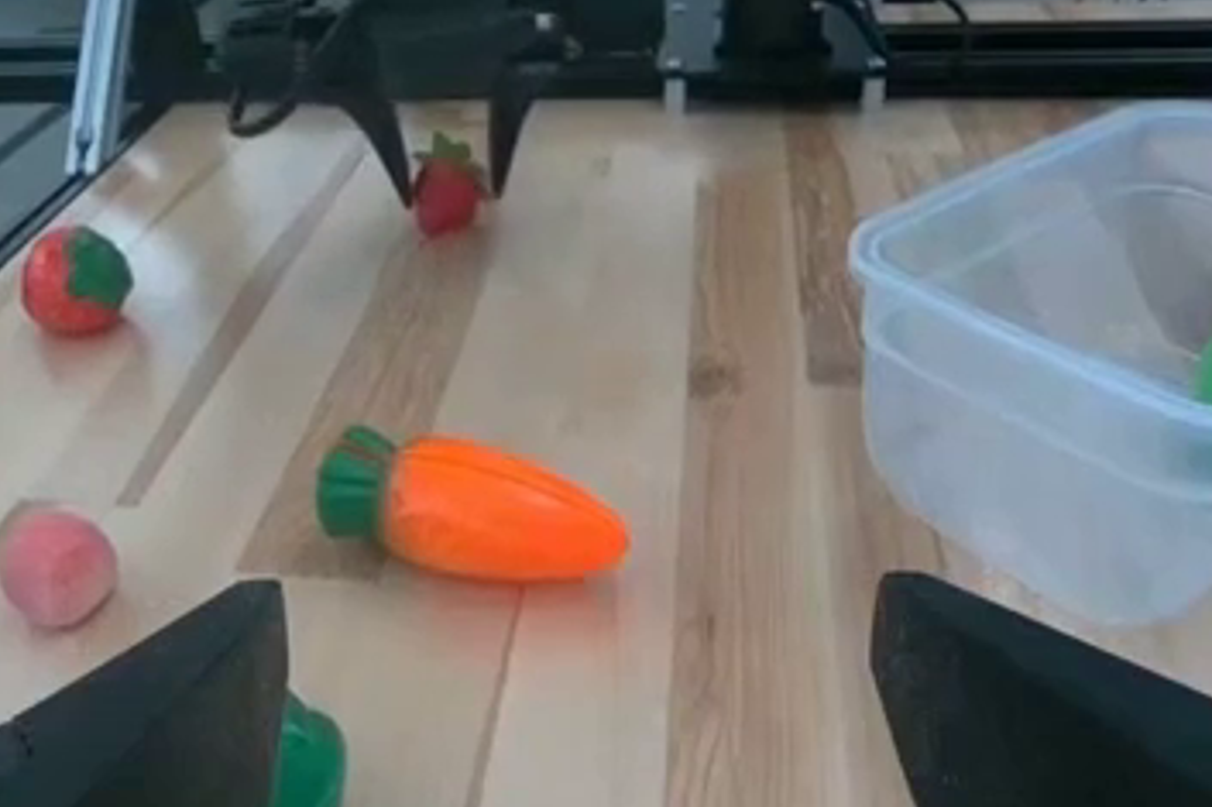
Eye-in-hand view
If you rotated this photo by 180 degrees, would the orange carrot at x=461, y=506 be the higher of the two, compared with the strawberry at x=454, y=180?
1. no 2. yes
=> 2
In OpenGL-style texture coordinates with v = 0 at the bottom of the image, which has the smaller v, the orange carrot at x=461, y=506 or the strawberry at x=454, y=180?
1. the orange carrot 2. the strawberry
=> 1
